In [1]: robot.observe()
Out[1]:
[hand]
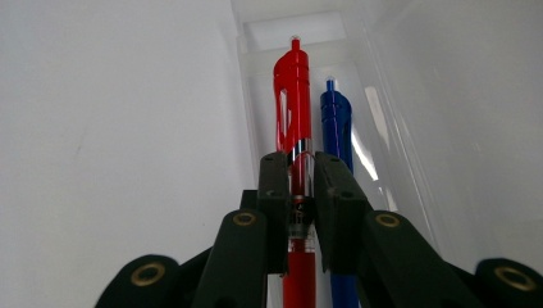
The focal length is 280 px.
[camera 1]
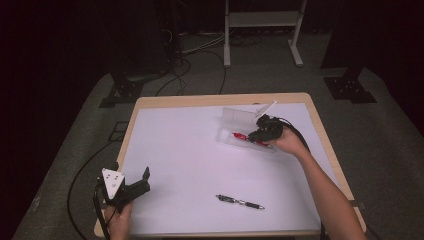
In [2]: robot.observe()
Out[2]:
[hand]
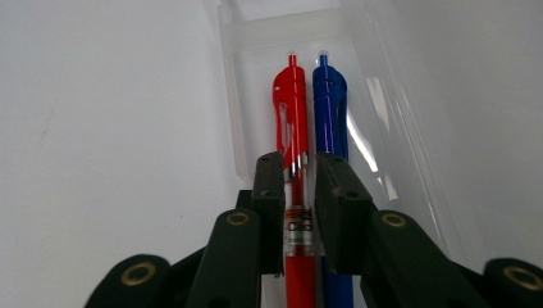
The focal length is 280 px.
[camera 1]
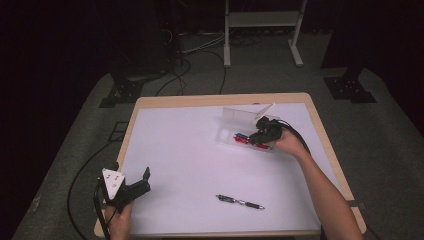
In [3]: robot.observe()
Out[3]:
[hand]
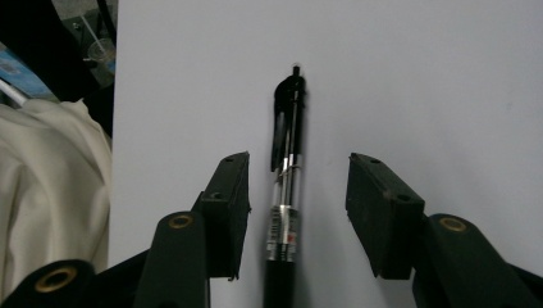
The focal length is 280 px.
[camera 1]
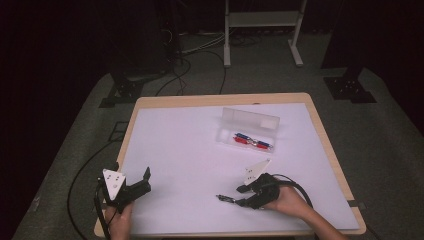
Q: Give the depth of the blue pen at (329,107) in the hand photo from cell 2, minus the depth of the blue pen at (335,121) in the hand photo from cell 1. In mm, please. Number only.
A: -32
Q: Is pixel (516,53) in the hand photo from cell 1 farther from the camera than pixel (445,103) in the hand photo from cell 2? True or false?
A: True
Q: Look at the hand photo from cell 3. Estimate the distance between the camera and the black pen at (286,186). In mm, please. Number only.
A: 121
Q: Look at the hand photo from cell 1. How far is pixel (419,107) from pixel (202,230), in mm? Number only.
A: 138
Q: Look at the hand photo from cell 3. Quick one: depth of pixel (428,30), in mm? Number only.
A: 156
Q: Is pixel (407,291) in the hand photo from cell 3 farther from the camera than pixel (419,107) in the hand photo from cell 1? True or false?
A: False
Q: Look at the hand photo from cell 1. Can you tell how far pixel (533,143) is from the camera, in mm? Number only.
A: 151
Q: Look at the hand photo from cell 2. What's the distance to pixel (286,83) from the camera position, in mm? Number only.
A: 122
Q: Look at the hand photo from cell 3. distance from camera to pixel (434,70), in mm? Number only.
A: 145
